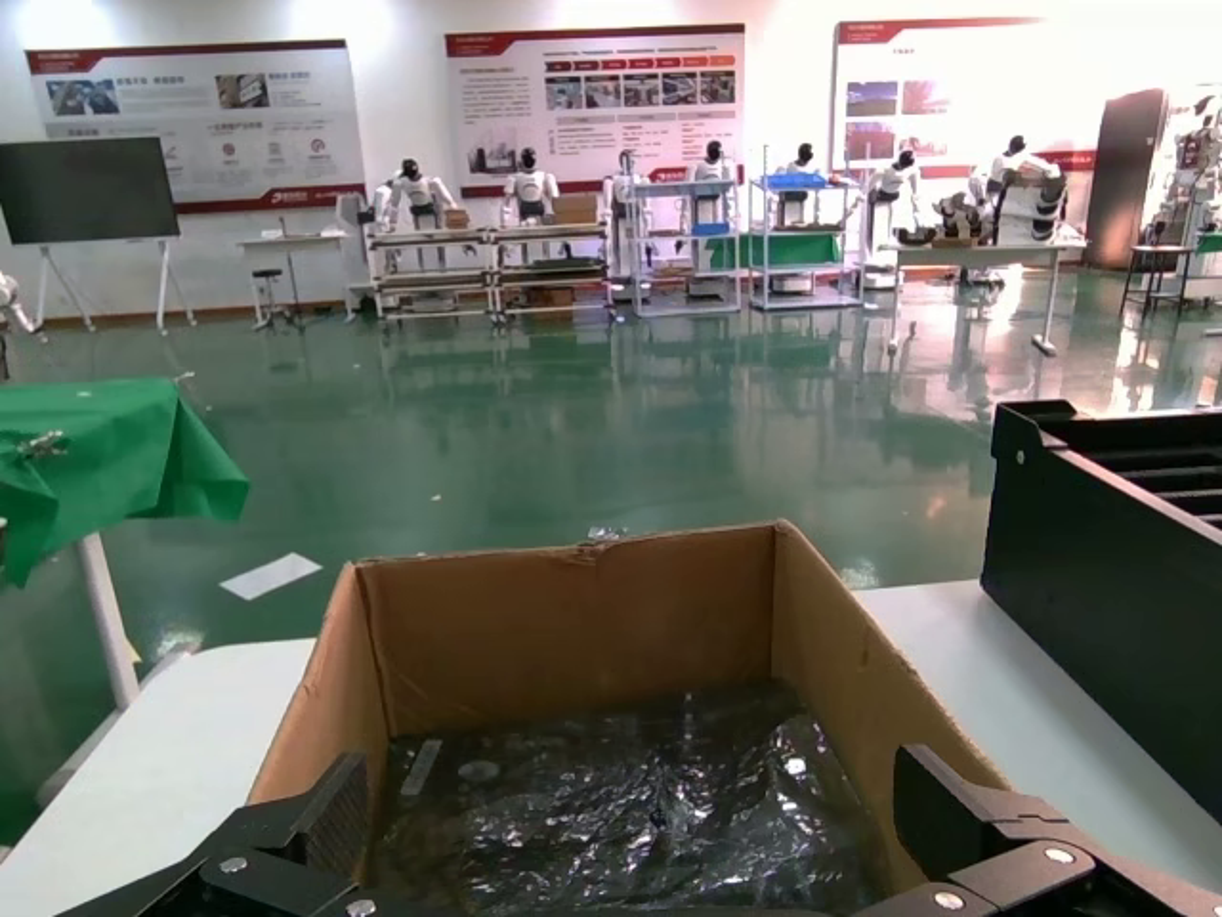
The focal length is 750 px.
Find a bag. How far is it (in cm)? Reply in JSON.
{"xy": [631, 805], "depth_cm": 38.4}
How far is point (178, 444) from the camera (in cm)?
166.2
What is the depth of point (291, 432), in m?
3.66
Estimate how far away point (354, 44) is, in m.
6.04
